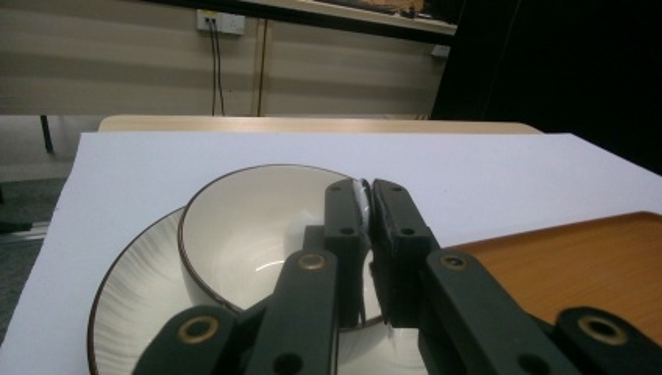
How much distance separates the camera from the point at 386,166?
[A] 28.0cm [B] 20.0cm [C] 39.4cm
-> [C]
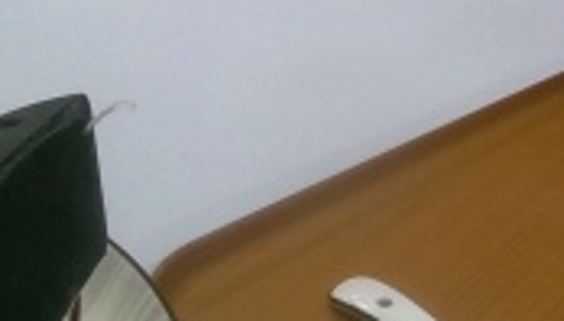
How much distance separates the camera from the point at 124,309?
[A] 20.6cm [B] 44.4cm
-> [A]
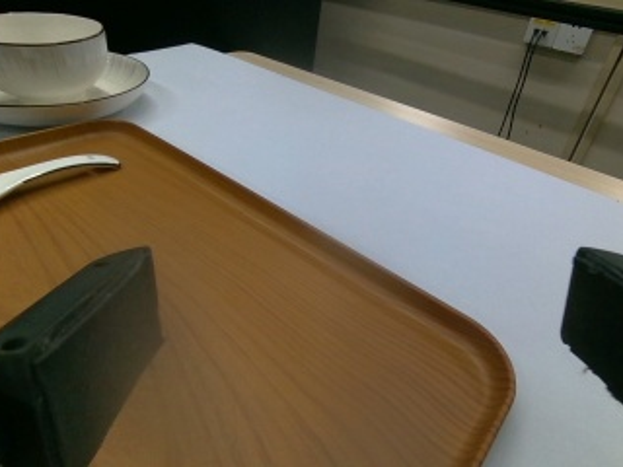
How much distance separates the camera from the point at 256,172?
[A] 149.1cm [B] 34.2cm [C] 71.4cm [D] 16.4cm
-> [B]
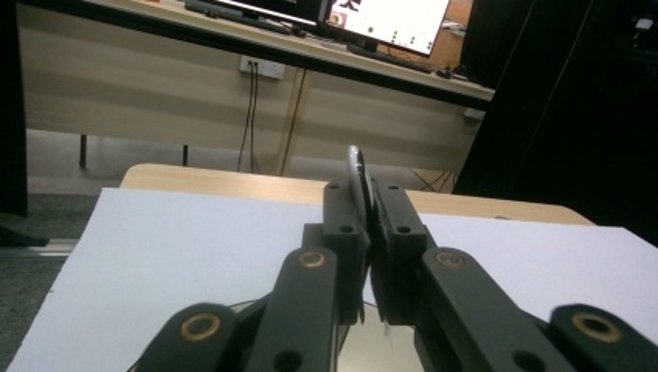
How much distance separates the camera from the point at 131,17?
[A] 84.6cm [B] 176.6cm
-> [A]
